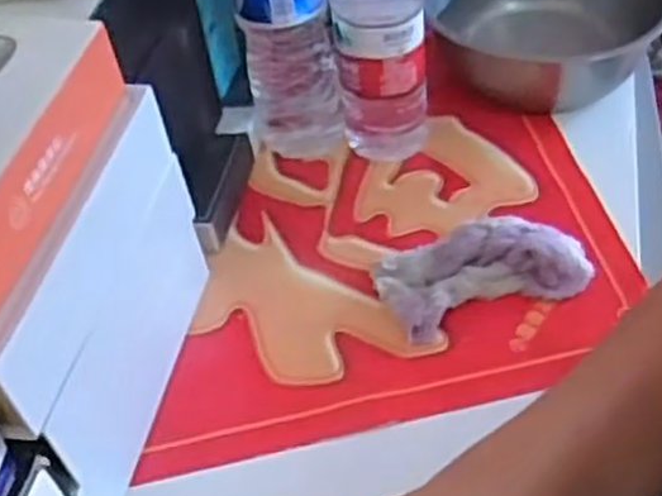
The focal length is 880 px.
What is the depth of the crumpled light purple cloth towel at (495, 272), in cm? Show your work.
Endpoints: (383, 302), (579, 241)
True size ≈ 13.6 cm
Size in pixels = √((579 - 383)² + (302 - 241)²) = 205 px
Distance = focal length × true size / size in pixels = 880 × 13.6 / 205 = 58.4 cm
